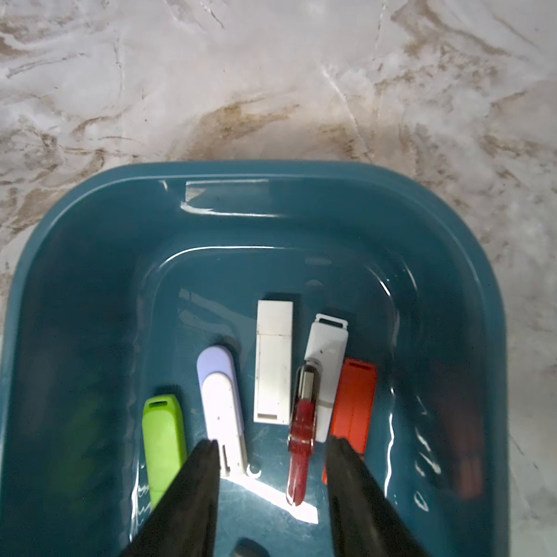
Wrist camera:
How much higher or lower than the tool line is the shallow teal-blue plastic storage box located at 152,262, as seen by the wrist camera? Use m.
-> 0.019 m up
tcp to the shallow teal-blue plastic storage box located at 152,262 along the approach axis, how far
(A) 0.276 m (B) 0.131 m (C) 0.190 m (D) 0.090 m
-> (D)
Horizontal alignment with the shallow teal-blue plastic storage box located at 152,262 requires moving which way, left or right?
(A) left (B) right
-> (A)
